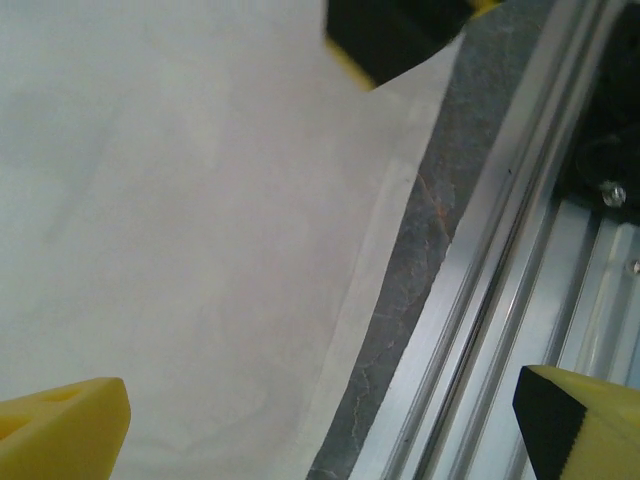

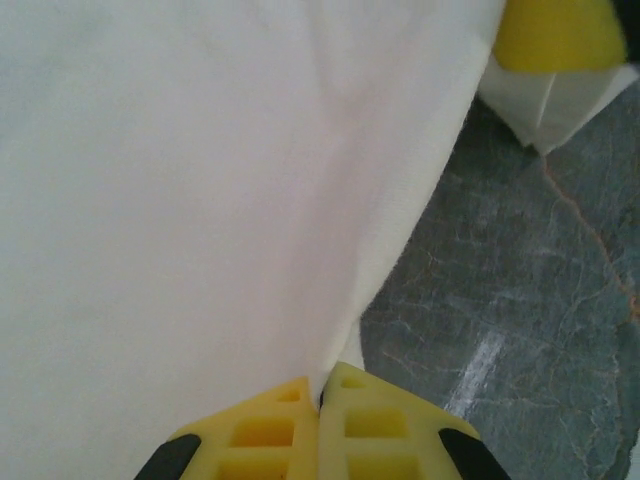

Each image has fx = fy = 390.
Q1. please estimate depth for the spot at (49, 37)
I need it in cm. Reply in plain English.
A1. In camera coordinates, the spot at (49, 37) has a depth of 16.1 cm.

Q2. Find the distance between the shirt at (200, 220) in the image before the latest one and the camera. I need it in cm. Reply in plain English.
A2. The shirt at (200, 220) in the image before the latest one lies at roughly 27.0 cm from the camera.

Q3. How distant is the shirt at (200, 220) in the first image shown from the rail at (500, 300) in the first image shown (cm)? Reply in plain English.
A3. The straight-line distance between the rail at (500, 300) in the first image shown and the shirt at (200, 220) in the first image shown is 20.7 cm.

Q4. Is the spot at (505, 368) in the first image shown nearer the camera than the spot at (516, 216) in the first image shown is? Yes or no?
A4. yes

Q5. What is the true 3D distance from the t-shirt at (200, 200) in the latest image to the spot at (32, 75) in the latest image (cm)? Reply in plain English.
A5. In the real scene, the t-shirt at (200, 200) in the latest image and the spot at (32, 75) in the latest image are separated by 8.7 cm, point to point.

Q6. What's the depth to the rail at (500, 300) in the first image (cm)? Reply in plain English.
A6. The rail at (500, 300) in the first image has a depth from the camera of 25.5 cm.

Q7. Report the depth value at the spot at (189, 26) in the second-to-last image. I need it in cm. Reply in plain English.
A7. From where the picture was taken, the spot at (189, 26) in the second-to-last image is about 32.2 cm away.

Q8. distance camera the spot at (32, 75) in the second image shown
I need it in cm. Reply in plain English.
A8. The z-distance from the camera to the spot at (32, 75) in the second image shown is 15.4 cm.

